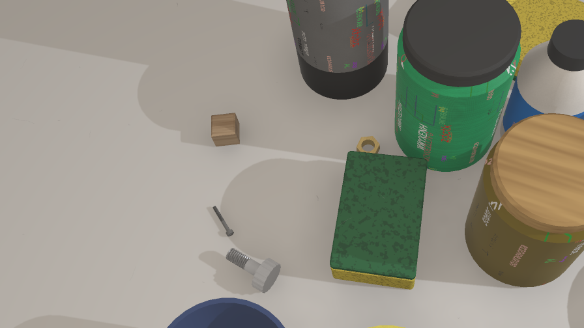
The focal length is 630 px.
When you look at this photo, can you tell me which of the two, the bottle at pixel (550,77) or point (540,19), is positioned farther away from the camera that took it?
point (540,19)

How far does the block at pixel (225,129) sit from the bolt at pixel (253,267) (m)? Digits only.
0.118

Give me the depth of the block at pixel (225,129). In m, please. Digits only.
0.508

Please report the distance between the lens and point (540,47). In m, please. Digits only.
0.416

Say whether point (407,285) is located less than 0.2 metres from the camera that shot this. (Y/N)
N

